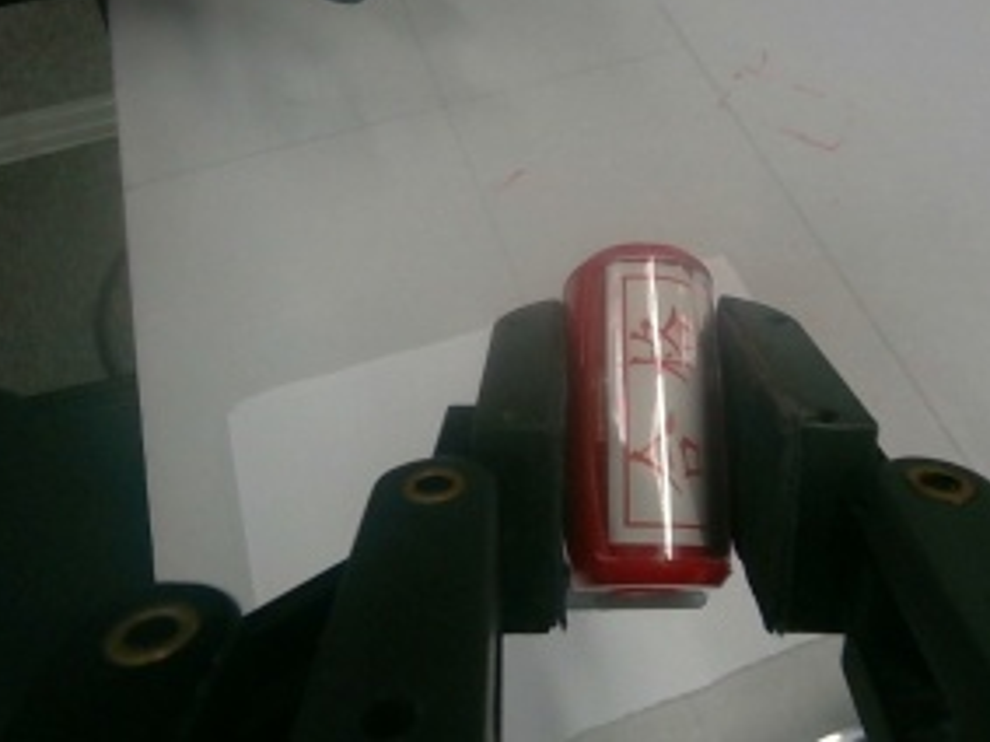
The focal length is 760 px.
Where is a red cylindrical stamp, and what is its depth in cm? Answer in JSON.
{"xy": [648, 519], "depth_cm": 8.7}
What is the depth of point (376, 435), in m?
0.20
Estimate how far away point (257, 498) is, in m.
0.19
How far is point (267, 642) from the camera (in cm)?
6.3
